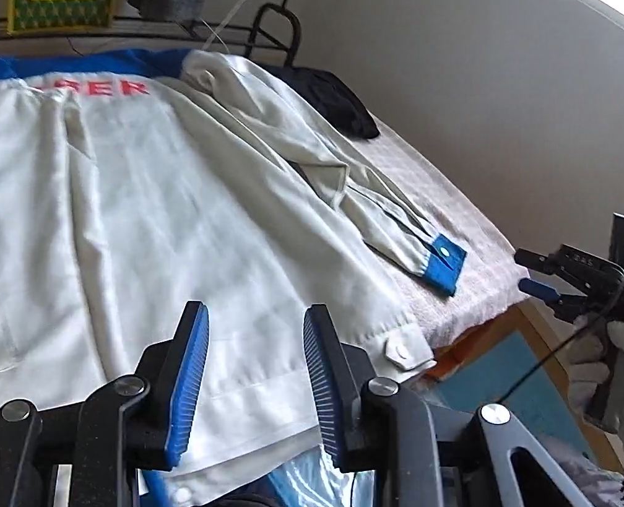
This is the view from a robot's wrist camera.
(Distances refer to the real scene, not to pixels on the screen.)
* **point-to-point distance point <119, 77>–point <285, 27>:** 1067 millimetres
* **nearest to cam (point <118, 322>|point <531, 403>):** point <118, 322>
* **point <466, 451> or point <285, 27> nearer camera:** point <466, 451>
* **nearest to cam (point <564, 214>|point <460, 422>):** point <460, 422>
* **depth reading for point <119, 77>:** 490 millimetres
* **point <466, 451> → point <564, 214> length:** 1092 millimetres
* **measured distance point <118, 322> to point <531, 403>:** 942 millimetres
